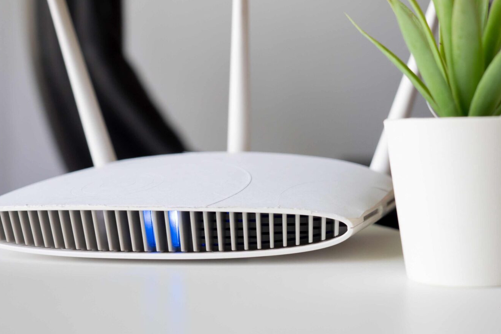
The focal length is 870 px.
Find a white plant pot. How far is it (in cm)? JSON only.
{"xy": [469, 197], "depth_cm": 38.7}
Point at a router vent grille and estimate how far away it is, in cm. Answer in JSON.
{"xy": [152, 231], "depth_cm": 45.0}
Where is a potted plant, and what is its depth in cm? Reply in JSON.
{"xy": [470, 130], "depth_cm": 38.5}
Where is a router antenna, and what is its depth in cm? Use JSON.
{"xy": [240, 36], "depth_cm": 61.6}
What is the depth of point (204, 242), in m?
0.45
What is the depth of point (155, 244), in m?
0.45
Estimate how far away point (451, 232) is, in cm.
38.9
